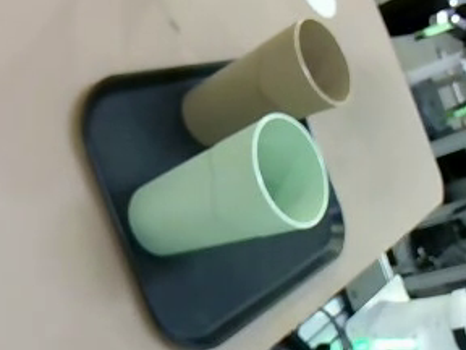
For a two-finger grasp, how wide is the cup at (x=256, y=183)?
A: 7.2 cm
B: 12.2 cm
A
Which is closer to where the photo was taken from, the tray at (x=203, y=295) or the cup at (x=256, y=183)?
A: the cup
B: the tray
A
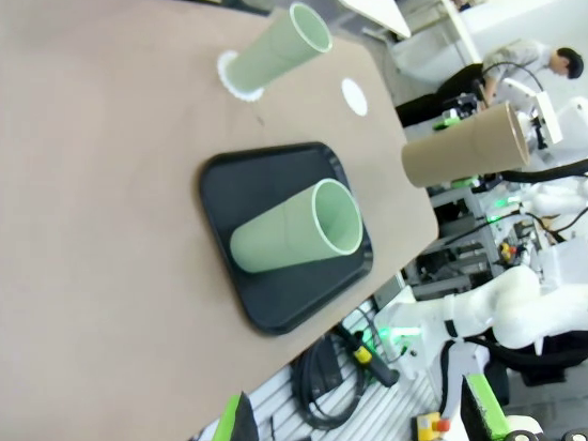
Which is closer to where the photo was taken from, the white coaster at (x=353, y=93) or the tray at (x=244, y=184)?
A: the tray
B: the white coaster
A
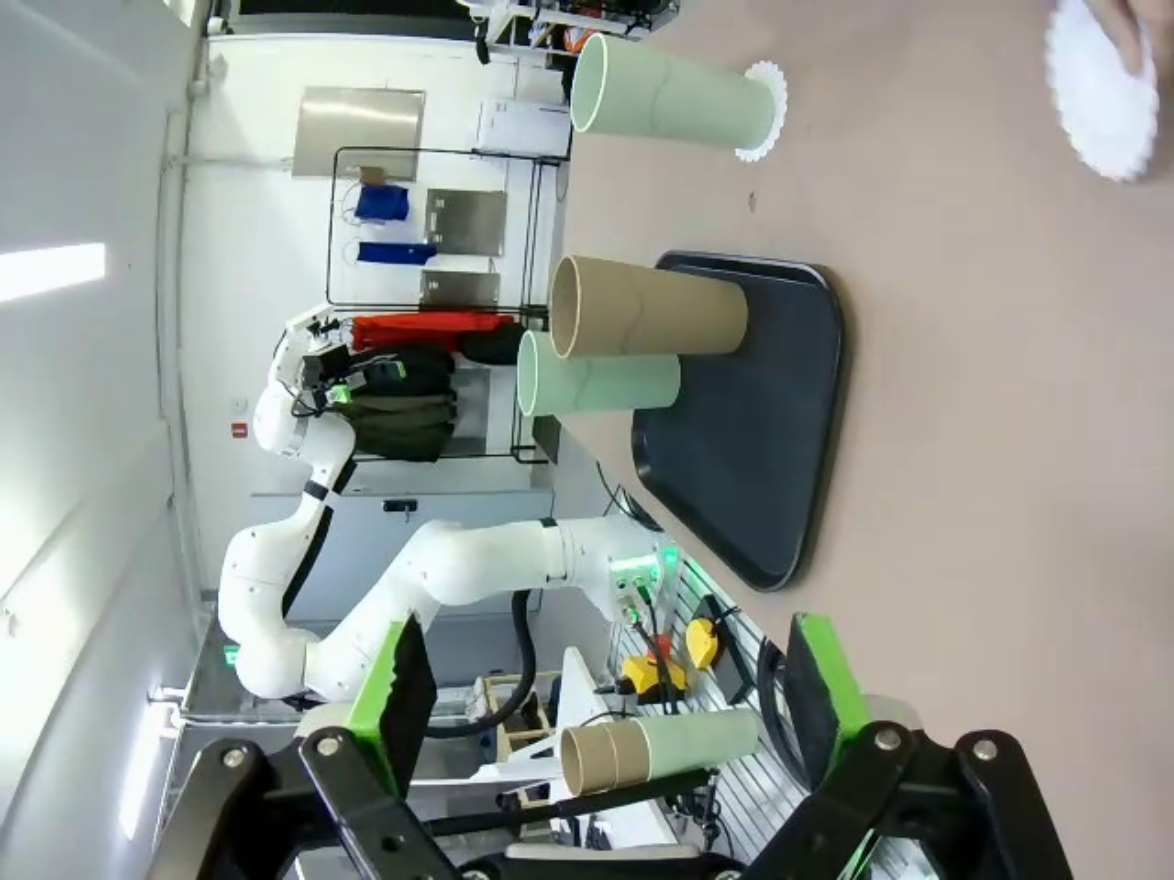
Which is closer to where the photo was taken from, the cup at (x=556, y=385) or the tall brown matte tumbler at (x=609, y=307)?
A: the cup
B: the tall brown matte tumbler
B
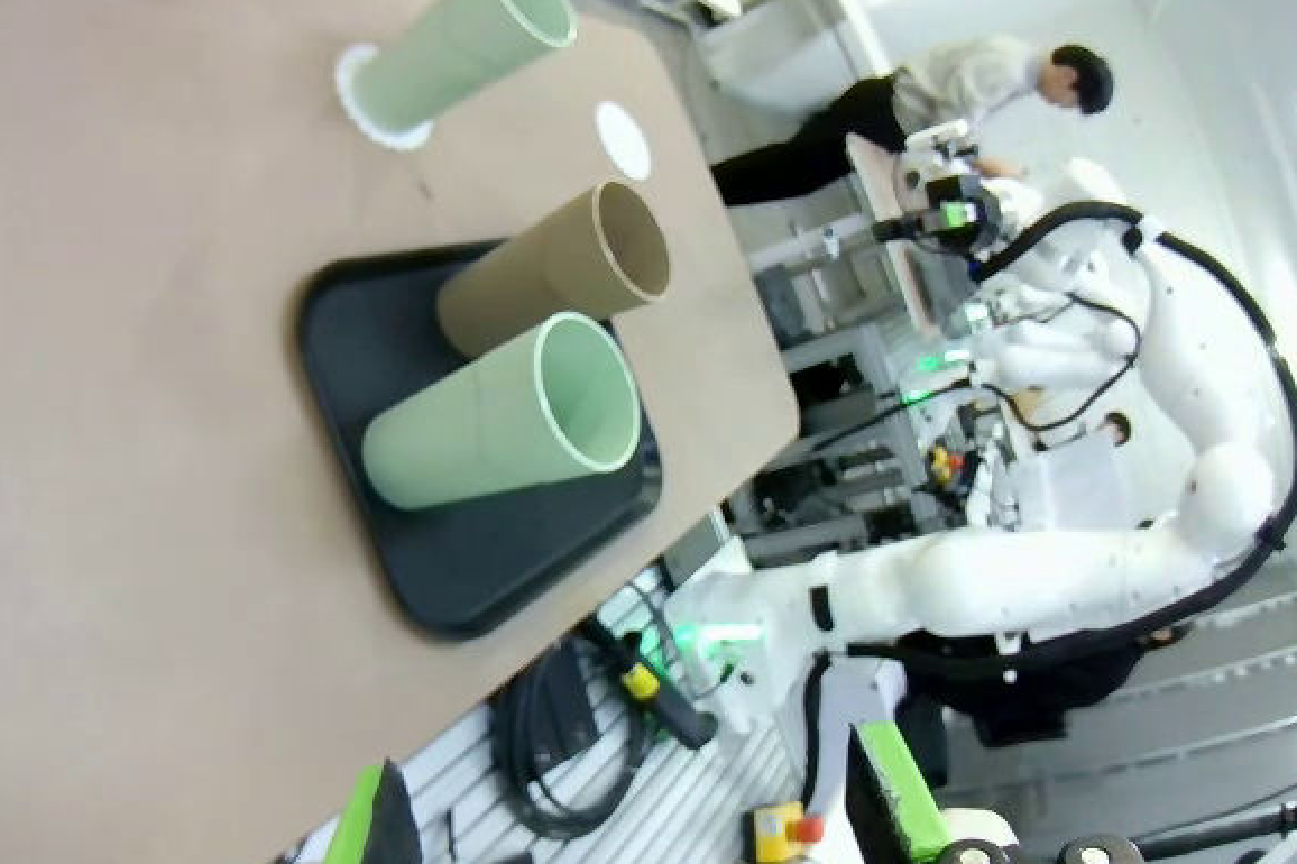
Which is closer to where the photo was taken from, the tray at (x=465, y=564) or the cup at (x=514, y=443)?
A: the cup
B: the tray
A
